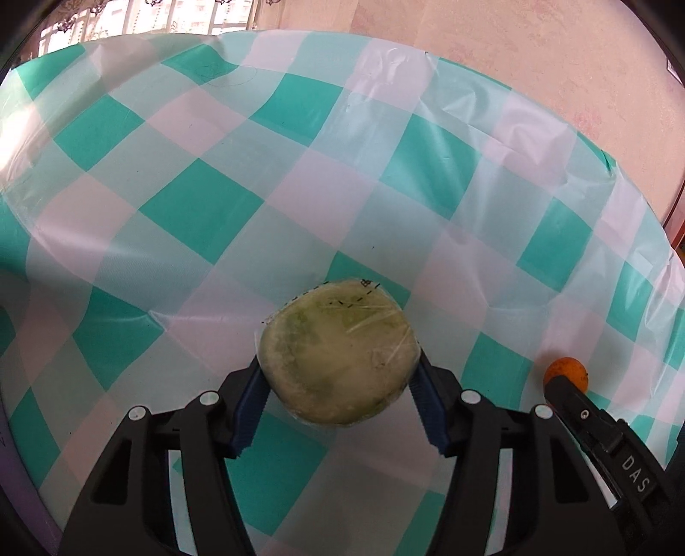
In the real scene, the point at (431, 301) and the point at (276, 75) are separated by 21.9 centimeters, point to point.
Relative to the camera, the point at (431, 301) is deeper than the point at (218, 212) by 3.2 centimeters.
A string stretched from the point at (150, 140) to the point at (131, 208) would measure 5.5 centimeters.
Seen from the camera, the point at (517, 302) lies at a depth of 16.1 centimeters.
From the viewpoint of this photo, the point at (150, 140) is 12.2 centimeters away.
